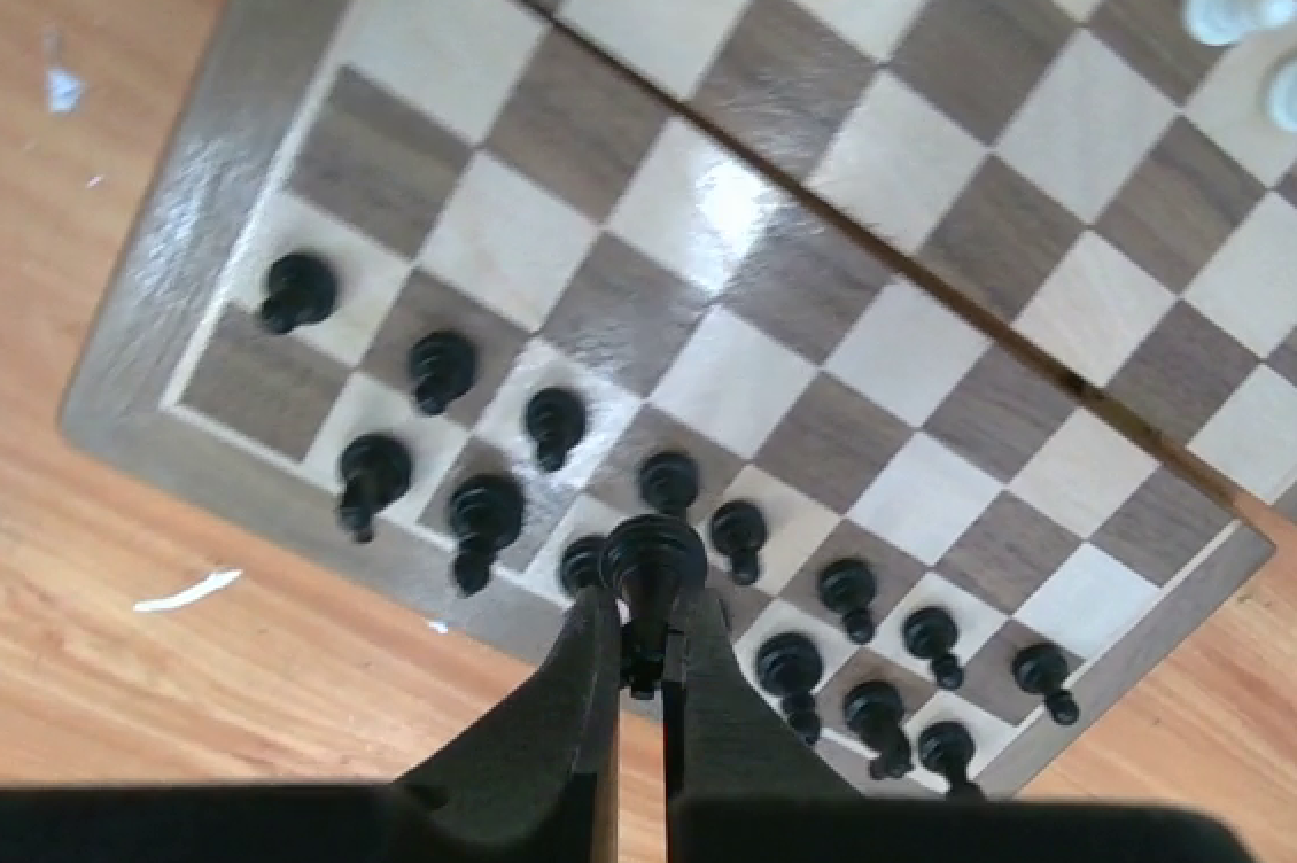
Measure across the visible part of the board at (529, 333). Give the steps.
True size ≈ 28.5 cm
Edges: (170, 150), (1160, 656)
Apparent size = √((1160 − 170)² + (656 − 150)²) = 1112 px
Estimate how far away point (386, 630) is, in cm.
29.6
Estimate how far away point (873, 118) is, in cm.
20.9
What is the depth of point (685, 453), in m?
0.245
